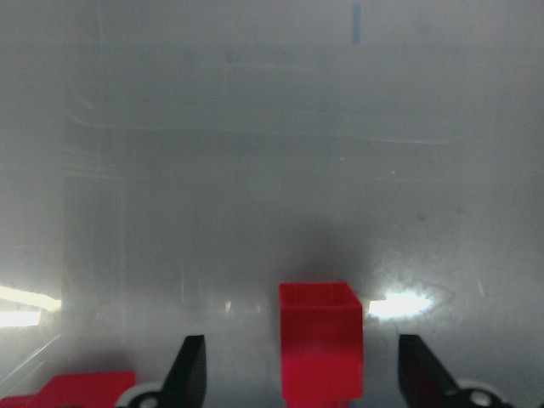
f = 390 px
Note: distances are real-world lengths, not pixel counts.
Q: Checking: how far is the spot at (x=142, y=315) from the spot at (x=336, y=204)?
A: 4.0 inches
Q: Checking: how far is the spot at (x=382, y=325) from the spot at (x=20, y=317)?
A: 6.6 inches
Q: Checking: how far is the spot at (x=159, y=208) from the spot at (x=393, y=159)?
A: 4.3 inches
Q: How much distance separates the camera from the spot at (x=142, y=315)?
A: 7.1 inches
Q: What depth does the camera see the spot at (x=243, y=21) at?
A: 6.8 inches
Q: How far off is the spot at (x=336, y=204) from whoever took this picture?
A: 7.1 inches
